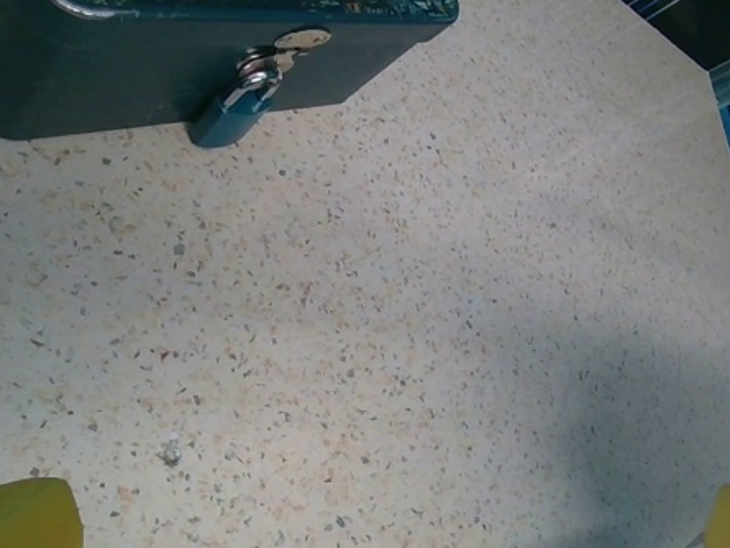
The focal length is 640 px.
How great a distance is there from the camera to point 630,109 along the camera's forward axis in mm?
549

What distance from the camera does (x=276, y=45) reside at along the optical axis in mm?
208

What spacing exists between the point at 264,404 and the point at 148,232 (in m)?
0.075

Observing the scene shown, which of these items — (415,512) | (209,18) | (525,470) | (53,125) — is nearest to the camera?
(209,18)

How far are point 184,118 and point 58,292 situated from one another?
8.3 cm

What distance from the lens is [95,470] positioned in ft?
0.632

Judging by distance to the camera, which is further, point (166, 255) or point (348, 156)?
point (348, 156)

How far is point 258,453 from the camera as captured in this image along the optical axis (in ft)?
0.749

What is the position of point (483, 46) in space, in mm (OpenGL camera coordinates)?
(78, 149, -417)

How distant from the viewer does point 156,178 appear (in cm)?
23.5

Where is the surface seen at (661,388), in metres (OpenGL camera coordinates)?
(0.207, -0.079, -0.436)

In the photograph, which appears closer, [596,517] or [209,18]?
[209,18]

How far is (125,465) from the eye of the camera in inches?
7.82

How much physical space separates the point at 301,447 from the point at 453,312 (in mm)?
113

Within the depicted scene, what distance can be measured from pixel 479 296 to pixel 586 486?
0.123m

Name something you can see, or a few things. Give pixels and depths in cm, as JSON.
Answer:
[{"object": "thin metal shackle", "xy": [251, 82], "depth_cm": 22.4}]

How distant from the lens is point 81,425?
0.194 m

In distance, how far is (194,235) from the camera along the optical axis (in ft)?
0.782
